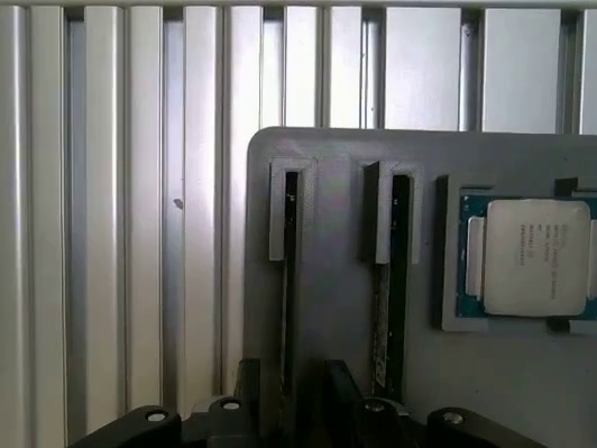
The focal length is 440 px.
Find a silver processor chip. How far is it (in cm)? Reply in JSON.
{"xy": [538, 237], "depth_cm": 15.7}
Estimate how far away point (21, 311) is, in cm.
18.3
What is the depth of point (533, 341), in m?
0.172
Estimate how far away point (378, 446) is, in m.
0.088
